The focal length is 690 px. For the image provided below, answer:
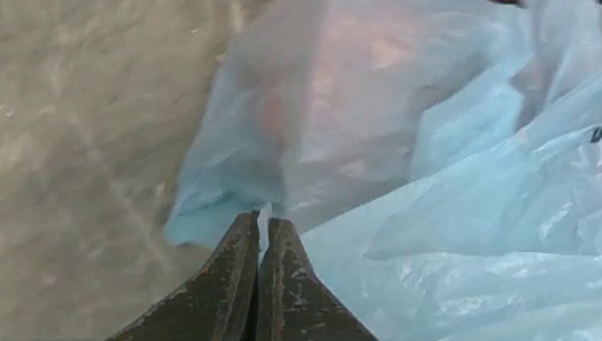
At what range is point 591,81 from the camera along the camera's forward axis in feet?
0.63

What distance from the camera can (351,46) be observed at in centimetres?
18.4

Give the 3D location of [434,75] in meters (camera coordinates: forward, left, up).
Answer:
(0.187, -0.036, 0.026)

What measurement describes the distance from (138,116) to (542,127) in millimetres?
166

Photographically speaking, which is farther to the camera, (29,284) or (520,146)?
(29,284)

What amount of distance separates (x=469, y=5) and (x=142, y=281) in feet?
0.57

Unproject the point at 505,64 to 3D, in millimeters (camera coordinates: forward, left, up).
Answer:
(184, -55, 29)

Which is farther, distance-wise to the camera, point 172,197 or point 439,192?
point 172,197

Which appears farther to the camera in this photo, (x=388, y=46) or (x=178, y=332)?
(x=388, y=46)

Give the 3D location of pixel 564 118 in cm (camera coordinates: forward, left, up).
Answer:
(18.7, -7.2, 1.4)

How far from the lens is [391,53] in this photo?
7.31 inches

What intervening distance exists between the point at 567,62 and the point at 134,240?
0.18 m

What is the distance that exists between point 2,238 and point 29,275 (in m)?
0.02

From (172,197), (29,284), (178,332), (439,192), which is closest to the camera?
(178,332)

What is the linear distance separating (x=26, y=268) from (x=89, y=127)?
0.199ft

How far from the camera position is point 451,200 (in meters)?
0.18

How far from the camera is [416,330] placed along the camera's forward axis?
0.575 ft

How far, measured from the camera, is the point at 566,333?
7.39 inches

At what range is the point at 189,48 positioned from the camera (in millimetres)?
294

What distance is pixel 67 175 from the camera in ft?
0.90

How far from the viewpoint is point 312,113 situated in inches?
7.19

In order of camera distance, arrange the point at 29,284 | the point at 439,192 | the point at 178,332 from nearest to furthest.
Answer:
1. the point at 178,332
2. the point at 439,192
3. the point at 29,284

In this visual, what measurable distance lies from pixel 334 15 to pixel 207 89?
0.403ft
